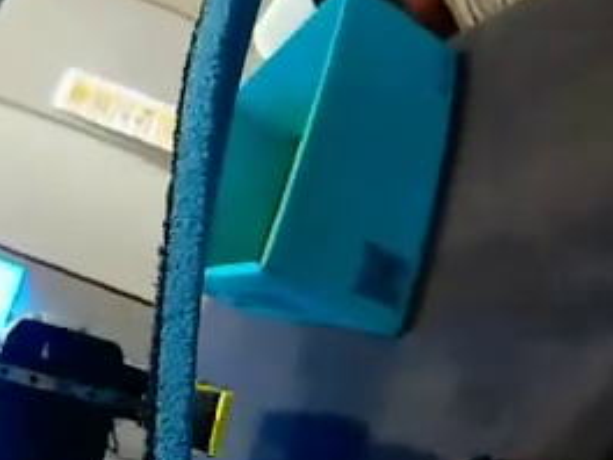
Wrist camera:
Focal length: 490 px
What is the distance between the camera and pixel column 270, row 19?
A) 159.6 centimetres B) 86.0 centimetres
A
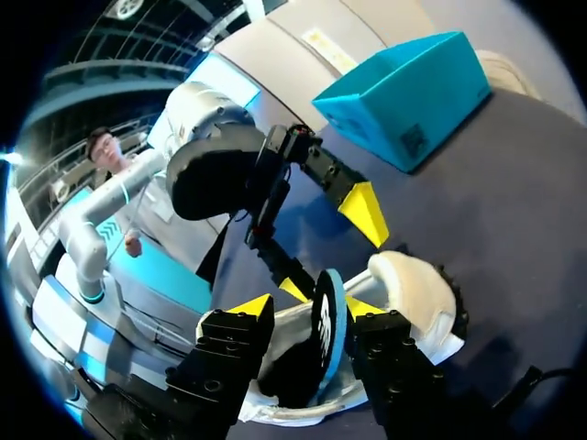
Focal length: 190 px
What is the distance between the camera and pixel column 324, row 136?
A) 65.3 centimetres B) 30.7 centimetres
A
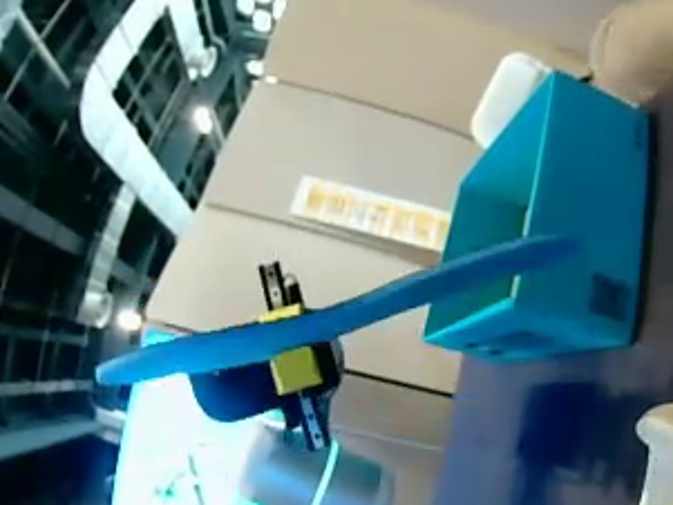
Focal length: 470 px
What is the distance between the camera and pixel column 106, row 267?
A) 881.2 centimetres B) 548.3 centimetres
B
